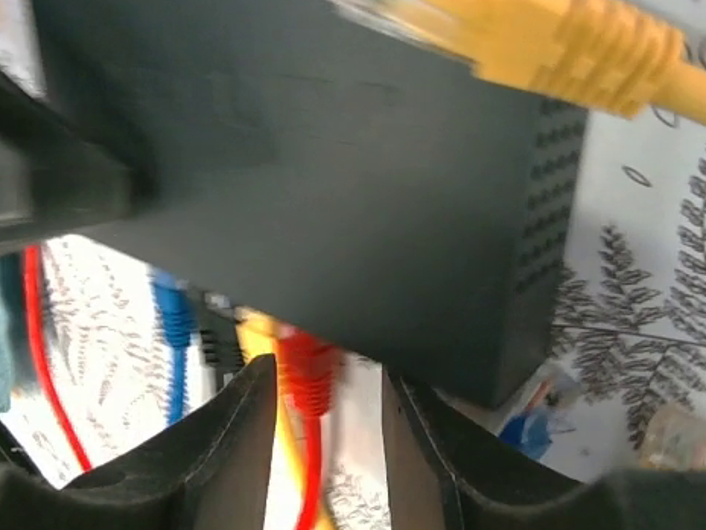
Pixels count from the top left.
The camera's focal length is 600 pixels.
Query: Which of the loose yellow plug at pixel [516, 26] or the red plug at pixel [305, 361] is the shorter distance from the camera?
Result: The loose yellow plug
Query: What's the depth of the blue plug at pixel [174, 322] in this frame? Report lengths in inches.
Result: 7.4 in
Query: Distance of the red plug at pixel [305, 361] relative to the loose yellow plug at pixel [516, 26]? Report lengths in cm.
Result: 10.4 cm
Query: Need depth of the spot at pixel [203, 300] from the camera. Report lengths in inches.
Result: 7.1 in
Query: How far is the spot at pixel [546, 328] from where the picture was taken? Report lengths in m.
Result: 0.121 m
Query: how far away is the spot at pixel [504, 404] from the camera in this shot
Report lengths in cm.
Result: 11.6 cm
